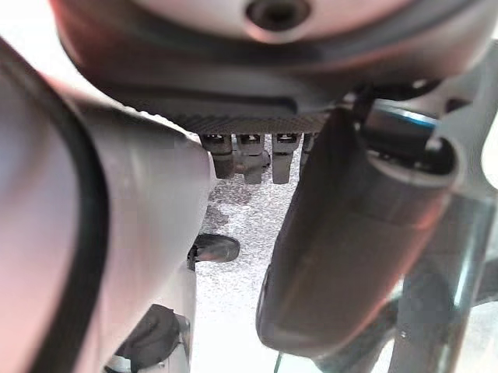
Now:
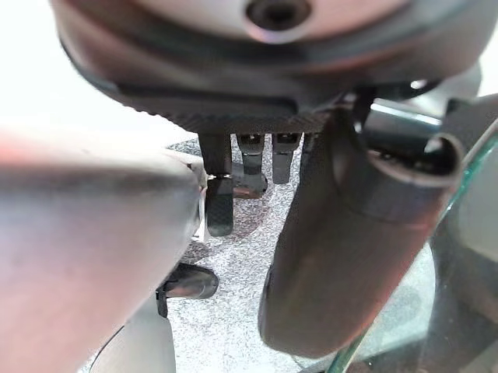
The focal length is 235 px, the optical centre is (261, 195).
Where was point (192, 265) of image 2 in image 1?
[215, 235]
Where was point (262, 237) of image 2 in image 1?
[272, 206]
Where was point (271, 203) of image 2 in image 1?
hidden
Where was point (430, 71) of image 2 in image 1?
on the gripper
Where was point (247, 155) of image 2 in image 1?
on the gripper
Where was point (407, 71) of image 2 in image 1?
on the gripper
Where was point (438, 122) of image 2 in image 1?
on the gripper
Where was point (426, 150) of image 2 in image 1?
on the gripper
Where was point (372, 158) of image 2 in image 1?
on the gripper
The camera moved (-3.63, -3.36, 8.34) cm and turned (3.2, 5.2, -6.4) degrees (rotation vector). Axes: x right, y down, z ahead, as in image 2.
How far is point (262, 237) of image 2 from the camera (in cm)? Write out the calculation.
Match in image 1: (272, 206)
Lens distortion: small
Corrected for the turn = (272, 206) rotated by (-3.2, -5.2, 6.4) degrees = (249, 219)
Disparity in y = 219 - 237 = -18 px
Pixels from centre = 219 - 195 = 24 px
Depth = (focal length · move down - pixels from centre · move ahead) / disparity = (235 · (-3.36) - 24 · 8.34) / (-18) = (-789.6 - 200.16) / (-18) = -989.76 / (-18) = 55.0 cm
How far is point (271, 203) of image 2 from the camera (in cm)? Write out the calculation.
Match in image 1: hidden, so can't triangulate
Depth by eye ≈ 53.6 cm
